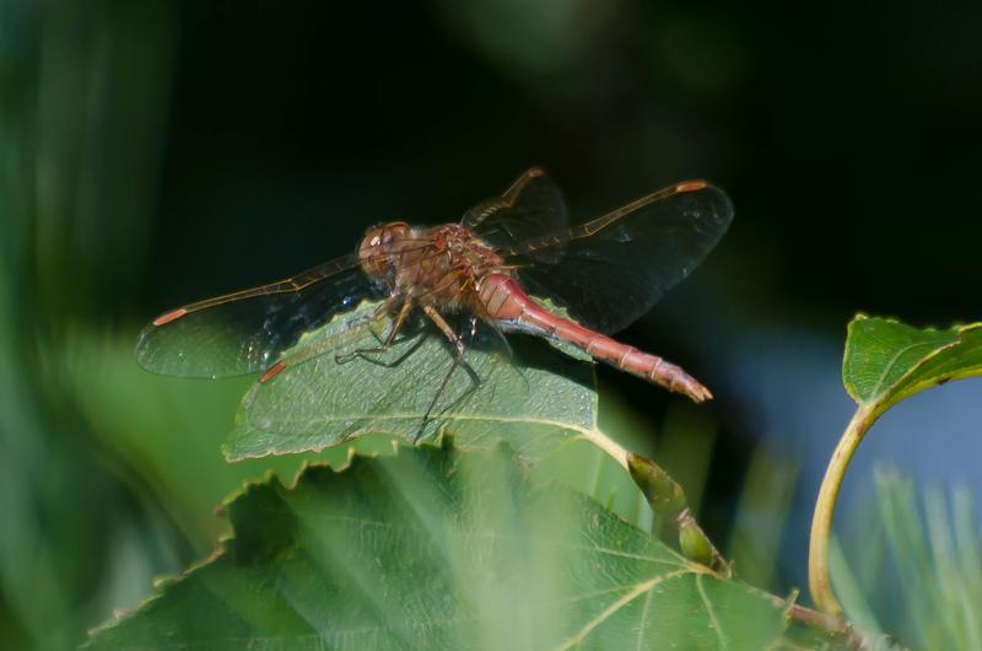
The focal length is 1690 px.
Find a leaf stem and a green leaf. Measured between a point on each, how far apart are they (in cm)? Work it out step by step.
Leaf stem: pixel (830, 506), depth: about 16.2 cm
Green leaf: pixel (442, 569), depth: about 14.8 cm
Offset in the image plane: about 3.7 cm
Depth offset = 16.2 - 14.8 = 1.4 cm
Total distance = sqrt(offset in the image plane^2 + depth offset^2) = sqrt(3.7^2 + 1.4^2) = 4.0 cm
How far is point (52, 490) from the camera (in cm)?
16.2
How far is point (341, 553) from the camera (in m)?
0.147
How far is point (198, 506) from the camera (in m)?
0.169
